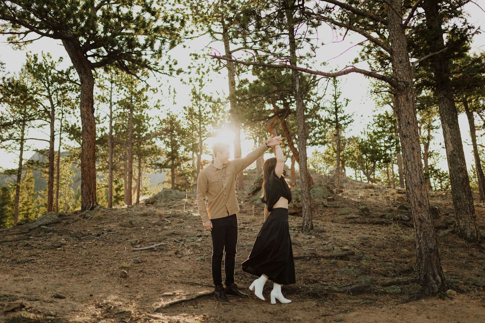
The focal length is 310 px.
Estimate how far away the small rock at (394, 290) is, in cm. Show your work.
Opposite edges: (384, 289), (401, 289)
Physical span ≈ 27.4 cm
Apparent span = 401 − 384 = 17 px
Distance from the camera = focal length × physical span ÷ apparent span = 310 × 27.4 ÷ 17 = 499.6 cm
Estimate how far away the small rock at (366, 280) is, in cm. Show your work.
Opposite edges: (356, 278), (375, 281)
Physical span ≈ 32.8 cm
Apparent span = √((375 − 356)² + (281 − 278)²) = 19 px
Distance from the camera = focal length × physical span ÷ apparent span = 310 × 32.8 ÷ 19 = 535.2 cm
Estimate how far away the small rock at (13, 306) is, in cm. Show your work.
Opposite edges: (4, 310), (25, 305)
Physical span ≈ 24.8 cm
Apparent span = √((25 − 4)² + (310 − 305)²) = 22 px
Distance from the camera = focal length × physical span ÷ apparent span = 310 × 24.8 ÷ 22 = 349.5 cm
